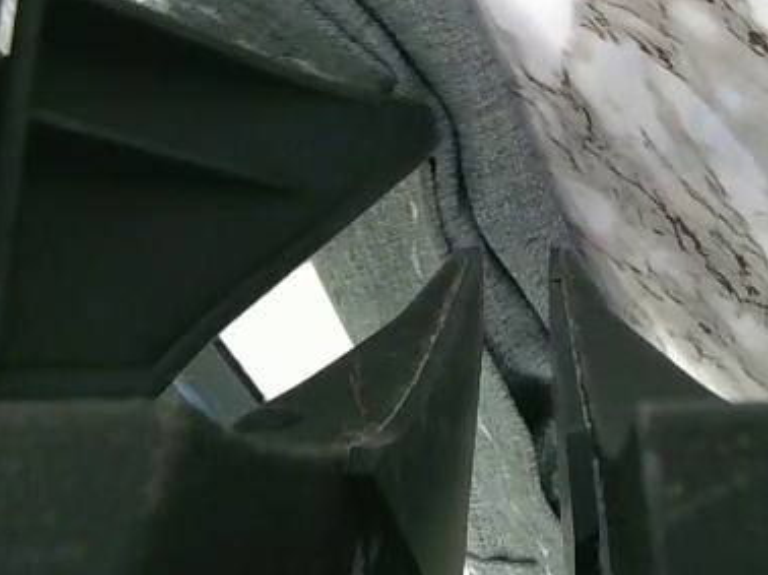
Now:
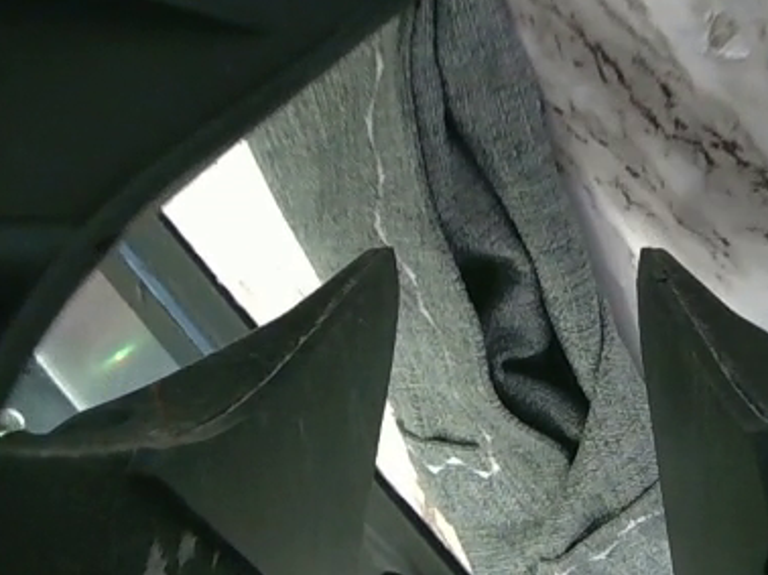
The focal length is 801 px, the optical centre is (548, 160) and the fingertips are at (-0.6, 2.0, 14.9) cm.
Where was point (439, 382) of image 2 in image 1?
[499, 499]
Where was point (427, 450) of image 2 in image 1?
[488, 570]
